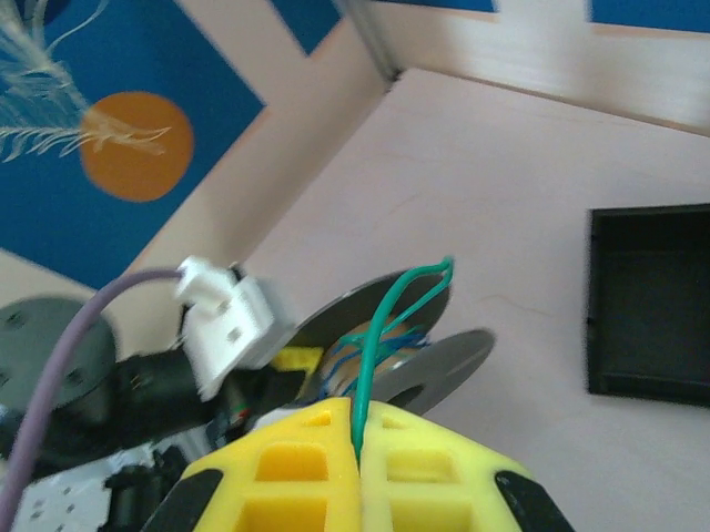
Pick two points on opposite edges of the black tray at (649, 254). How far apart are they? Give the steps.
True size ≈ 17.9 cm
Edge pixels: (648, 208), (648, 397)
Apparent size = 397 − 208 = 189 px
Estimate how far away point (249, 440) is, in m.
0.072
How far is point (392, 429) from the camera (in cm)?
7.6
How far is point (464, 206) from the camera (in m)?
0.617
